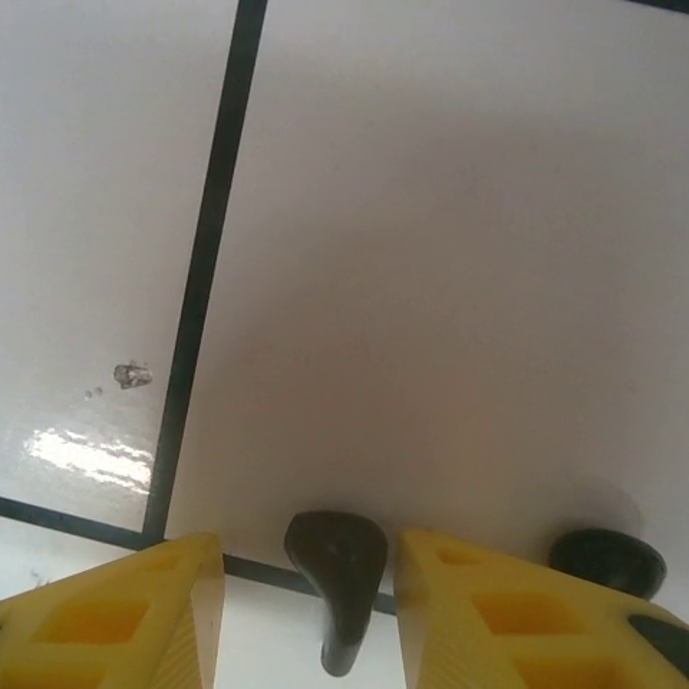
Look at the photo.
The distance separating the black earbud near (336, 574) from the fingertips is 0.007 m.
